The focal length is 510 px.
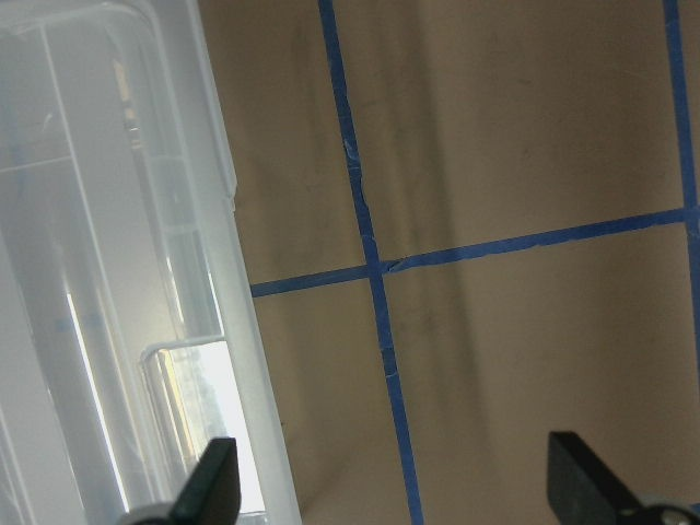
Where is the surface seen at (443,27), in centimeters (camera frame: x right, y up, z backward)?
(6.4, 16.5, -35.7)

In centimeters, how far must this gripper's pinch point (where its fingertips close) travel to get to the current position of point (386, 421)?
25.2

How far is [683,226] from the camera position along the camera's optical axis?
0.38 metres

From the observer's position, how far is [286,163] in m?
0.37

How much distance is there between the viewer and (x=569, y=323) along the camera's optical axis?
389 mm

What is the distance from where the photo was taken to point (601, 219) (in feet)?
1.24

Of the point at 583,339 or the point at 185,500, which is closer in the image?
the point at 185,500

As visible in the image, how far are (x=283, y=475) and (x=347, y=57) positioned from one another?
0.28m

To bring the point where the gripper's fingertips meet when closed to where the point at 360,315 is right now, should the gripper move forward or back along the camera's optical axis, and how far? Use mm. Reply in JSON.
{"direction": "forward", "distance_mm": 229}

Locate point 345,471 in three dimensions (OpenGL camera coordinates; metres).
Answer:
(-0.006, -0.168, -0.409)

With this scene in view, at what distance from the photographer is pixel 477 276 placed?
384mm

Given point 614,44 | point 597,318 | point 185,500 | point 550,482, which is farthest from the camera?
point 597,318

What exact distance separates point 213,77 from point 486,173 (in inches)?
8.19

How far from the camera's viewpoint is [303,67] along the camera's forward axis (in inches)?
14.26

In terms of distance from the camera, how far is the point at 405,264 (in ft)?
1.26

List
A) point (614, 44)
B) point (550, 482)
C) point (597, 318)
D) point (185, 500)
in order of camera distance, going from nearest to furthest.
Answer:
point (185, 500), point (550, 482), point (614, 44), point (597, 318)

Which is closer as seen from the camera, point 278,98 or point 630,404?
point 278,98

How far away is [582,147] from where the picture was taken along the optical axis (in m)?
0.37

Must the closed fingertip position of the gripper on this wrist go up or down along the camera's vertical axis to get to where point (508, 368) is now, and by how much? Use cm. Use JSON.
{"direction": "down", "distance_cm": 2.4}

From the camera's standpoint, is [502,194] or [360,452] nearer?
[502,194]

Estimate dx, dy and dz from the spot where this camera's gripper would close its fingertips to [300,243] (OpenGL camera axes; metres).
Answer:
(-0.051, 0.072, -0.221)

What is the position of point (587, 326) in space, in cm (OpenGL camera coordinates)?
(18.0, -4.9, -38.9)

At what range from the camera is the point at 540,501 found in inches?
16.20

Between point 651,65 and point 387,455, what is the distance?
35.1 cm

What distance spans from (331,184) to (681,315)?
284mm

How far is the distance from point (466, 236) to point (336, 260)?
9.9cm

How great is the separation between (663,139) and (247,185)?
11.98 inches
